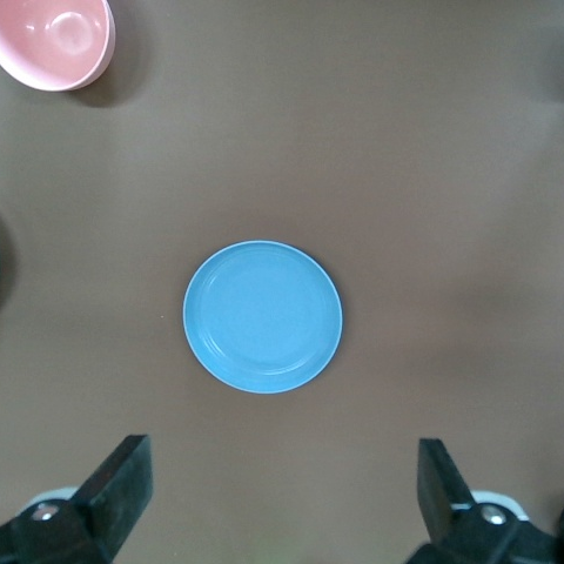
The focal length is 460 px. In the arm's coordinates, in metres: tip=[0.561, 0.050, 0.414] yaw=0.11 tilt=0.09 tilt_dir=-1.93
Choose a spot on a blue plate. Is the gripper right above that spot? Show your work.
Blue plate: pixel (264, 317)
Going straight down, the gripper lands at: (320, 268)
Error right in the picture: about -0.072 m
Error up in the picture: about -0.065 m
Picture right, in the arm's axes = (cos(yaw), sin(yaw)) = (cos(0.11), sin(0.11)) = (0.994, 0.110)
Picture up, in the arm's axes = (-sin(yaw), cos(yaw)) = (-0.110, 0.994)
Move = error right * picture right + error up * picture up = -0.072 * (0.994, 0.110) + (-0.065) * (-0.110, 0.994) = (-0.064, -0.073) m
Goal = tip + move = (0.561, 0.050) + (-0.064, -0.073) = (0.497, -0.023) m
Distance to move = sqrt((-0.064)^2 + (-0.073)^2) = 0.097 m
Lined up (within 0.02 m)? 0.097 >= 0.02, so no
